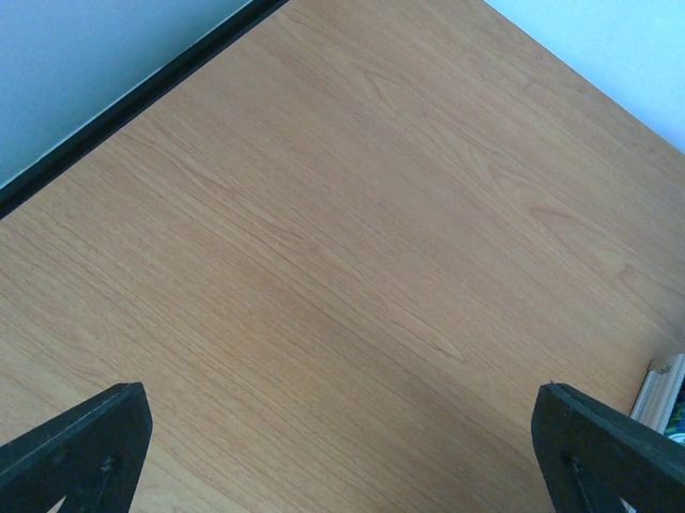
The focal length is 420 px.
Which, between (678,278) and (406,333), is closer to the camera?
(406,333)

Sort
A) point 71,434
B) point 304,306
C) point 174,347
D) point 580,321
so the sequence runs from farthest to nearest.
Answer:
point 580,321 → point 304,306 → point 174,347 → point 71,434

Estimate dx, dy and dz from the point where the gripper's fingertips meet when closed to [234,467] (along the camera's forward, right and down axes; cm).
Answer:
(17.0, -6.7, 9.9)

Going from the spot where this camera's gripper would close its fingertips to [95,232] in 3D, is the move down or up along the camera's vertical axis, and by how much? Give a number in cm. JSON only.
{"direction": "up", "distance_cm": 5.3}

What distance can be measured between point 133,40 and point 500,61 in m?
0.368

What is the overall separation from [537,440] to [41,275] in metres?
0.302

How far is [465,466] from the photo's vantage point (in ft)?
0.991

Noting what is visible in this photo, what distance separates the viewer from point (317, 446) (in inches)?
11.08

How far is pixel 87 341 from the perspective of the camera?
0.267 m

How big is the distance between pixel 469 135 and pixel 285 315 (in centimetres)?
25.5

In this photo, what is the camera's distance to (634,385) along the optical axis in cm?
36.1

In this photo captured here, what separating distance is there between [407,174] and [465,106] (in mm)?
112

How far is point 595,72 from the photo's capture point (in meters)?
0.476

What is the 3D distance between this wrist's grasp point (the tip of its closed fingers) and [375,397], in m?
0.219

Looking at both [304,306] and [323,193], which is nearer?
[304,306]

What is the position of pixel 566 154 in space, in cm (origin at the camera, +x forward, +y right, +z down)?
(43.4, 23.9, -10.9)

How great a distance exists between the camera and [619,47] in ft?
1.458

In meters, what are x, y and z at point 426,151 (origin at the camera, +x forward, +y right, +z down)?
(0.388, 0.082, -0.100)

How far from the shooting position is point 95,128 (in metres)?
0.361

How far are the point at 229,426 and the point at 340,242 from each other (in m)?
0.157

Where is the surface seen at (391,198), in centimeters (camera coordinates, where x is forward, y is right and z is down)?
(36.2, 4.5, -5.2)

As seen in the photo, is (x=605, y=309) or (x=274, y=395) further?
(x=605, y=309)

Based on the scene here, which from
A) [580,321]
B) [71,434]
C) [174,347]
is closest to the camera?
[71,434]

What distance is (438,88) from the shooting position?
41.9cm

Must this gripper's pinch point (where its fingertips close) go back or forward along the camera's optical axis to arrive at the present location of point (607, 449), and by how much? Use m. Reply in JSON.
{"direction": "back", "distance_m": 0.026}

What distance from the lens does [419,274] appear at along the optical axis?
1.129 ft

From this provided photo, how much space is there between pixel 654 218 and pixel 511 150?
174 millimetres
